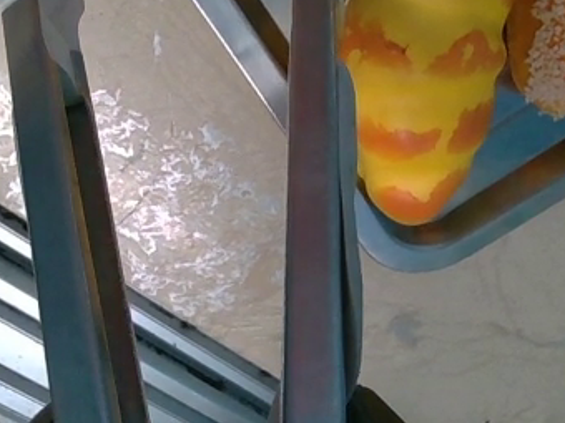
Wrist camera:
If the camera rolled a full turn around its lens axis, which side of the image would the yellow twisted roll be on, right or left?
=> right
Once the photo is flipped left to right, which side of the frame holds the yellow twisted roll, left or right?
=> left
